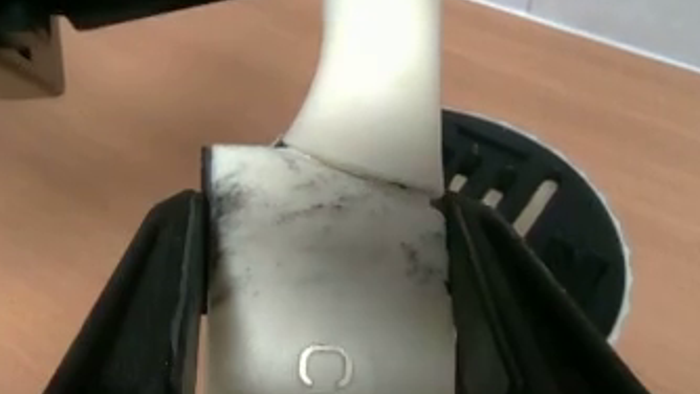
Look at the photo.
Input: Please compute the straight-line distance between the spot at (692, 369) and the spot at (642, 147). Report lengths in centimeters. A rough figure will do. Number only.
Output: 19
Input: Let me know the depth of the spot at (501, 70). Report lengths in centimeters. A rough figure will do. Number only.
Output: 62
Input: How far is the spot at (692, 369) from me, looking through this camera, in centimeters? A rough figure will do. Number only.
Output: 42
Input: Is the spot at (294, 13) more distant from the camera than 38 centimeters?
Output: Yes.
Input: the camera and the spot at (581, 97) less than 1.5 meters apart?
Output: Yes.
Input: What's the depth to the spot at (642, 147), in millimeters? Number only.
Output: 553
